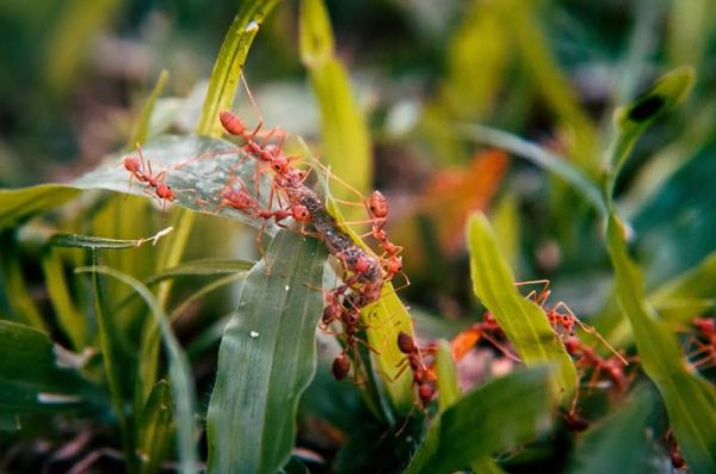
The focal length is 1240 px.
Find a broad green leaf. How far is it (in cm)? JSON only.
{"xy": [516, 307], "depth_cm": 10.7}
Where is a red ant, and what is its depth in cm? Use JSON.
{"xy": [565, 316], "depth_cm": 11.4}
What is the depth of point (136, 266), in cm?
12.9
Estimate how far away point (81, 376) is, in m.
0.120
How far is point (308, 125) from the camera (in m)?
0.168
